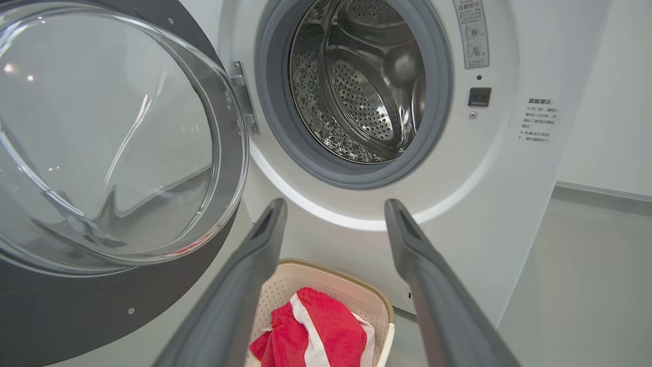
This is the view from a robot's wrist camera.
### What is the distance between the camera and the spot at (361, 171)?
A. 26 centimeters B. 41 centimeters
B. 41 centimeters

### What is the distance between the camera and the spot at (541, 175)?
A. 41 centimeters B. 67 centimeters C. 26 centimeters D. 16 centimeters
C. 26 centimeters

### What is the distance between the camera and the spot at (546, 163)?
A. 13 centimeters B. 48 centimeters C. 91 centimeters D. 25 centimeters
D. 25 centimeters

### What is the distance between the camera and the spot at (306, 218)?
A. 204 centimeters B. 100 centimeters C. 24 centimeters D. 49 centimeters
D. 49 centimeters

